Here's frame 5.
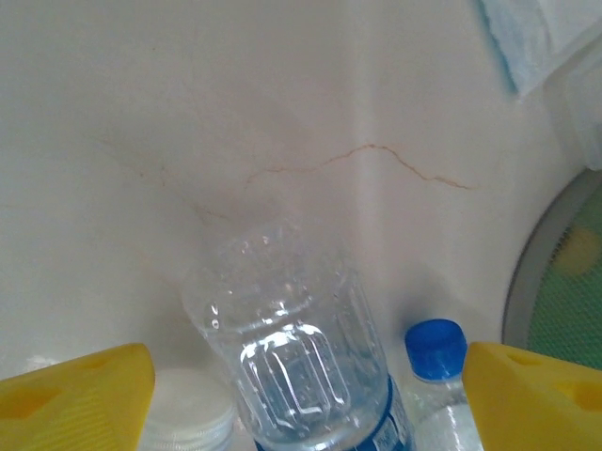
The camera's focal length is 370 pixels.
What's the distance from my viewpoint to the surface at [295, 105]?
16.1 cm
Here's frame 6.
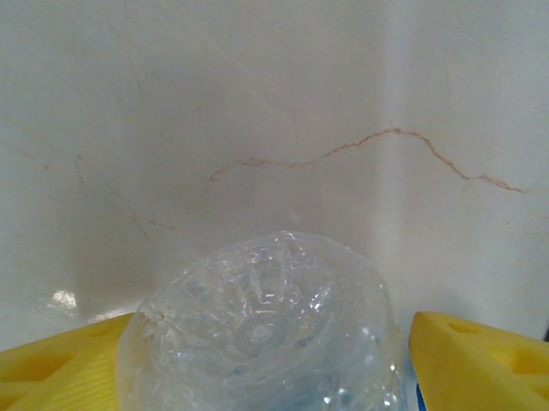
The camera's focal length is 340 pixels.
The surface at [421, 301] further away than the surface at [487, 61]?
Yep
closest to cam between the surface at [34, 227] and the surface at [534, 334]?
The surface at [34, 227]
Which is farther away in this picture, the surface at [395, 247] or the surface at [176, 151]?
The surface at [395, 247]
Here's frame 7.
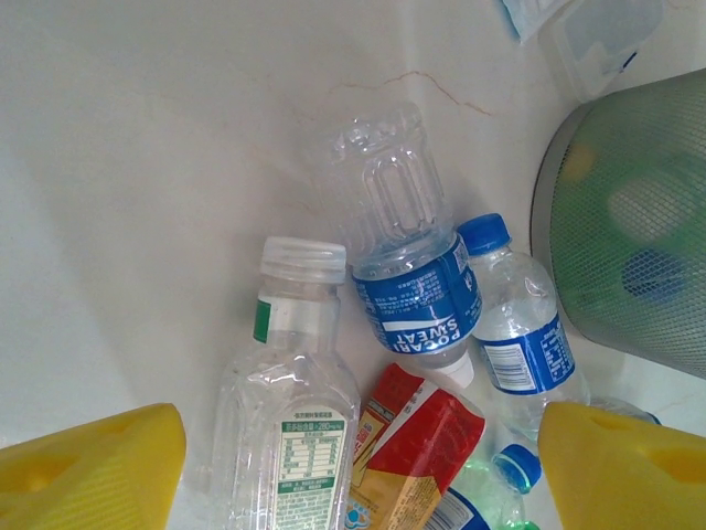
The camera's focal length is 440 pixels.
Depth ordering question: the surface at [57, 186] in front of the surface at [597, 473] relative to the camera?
Nope
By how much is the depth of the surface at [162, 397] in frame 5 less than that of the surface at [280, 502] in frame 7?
4.7 cm
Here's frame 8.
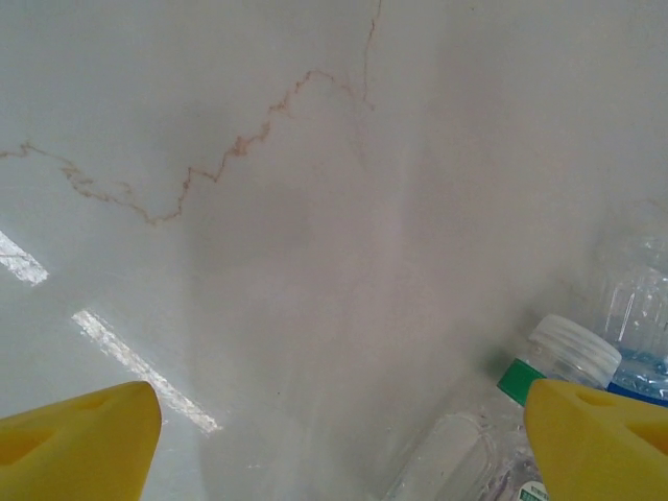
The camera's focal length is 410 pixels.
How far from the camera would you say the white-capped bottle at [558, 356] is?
20.1 cm
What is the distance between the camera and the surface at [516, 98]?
19.2 cm
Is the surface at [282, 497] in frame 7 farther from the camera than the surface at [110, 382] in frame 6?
Yep
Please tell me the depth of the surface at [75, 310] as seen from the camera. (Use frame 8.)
15.2 cm
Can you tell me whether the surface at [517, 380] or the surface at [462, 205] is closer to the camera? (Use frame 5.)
The surface at [517, 380]
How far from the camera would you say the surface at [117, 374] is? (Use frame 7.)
20.0 cm
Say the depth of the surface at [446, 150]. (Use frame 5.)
19.4 cm
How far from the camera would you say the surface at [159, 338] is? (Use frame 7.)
20.7 cm
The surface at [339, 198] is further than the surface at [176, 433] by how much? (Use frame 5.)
5.0 cm
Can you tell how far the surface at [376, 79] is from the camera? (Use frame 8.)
16.8 cm
